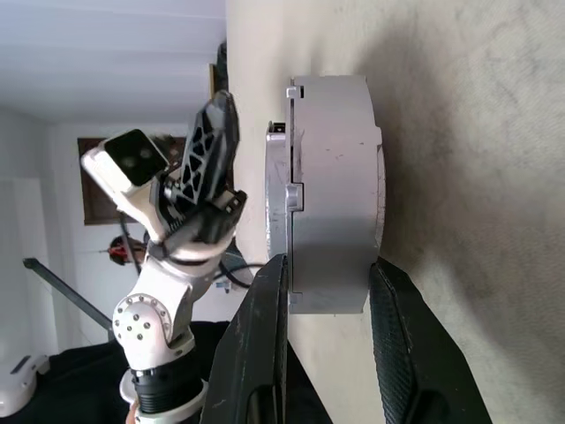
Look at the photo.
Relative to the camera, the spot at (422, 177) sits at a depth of 4.5 inches.
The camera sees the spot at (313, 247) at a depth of 3.6 inches.
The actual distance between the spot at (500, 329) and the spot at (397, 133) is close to 2.8 inches.
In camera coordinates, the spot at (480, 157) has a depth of 3.6 inches.
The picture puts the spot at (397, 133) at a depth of 4.9 inches.
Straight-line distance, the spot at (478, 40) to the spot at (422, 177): 1.6 inches.
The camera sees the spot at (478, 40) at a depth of 3.5 inches.
